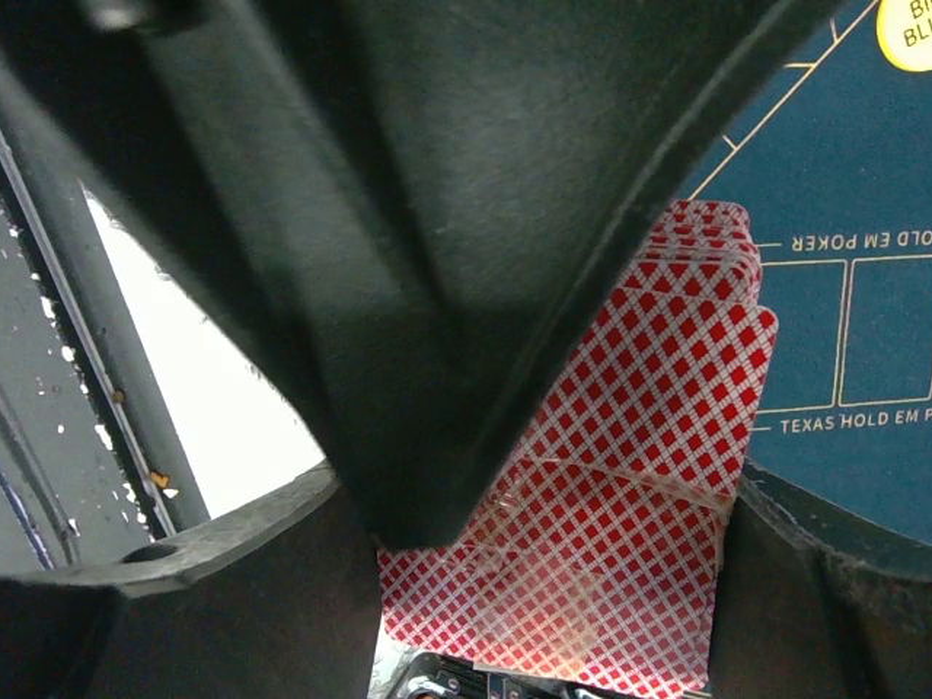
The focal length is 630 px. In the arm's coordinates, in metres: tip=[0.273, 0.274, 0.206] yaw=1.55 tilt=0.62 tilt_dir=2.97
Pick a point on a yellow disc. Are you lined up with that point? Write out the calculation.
Yellow disc: pixel (923, 51)
Going straight down, the gripper lands at: (538, 434)
Error right in the picture ≈ 0.220 m
Error up in the picture ≈ 0.123 m
Picture right, in the arm's axes = (cos(yaw), sin(yaw)) = (cos(1.55), sin(1.55)) = (0.021, 1.000)
Picture up, in the arm's axes = (-sin(yaw), cos(yaw)) = (-1.000, 0.021)
Move = error right × picture right + error up × picture up = 0.220 × (0.021, 1.000) + 0.123 × (-1.000, 0.021) = (-0.118, 0.223) m
Goal = tip + move = (0.273, 0.274) + (-0.118, 0.223) = (0.155, 0.497) m
Distance to move = √((-0.118)² + 0.223²) = 0.252 m
Lined up (within 0.02 m)? 0.252 ≥ 0.02, so no
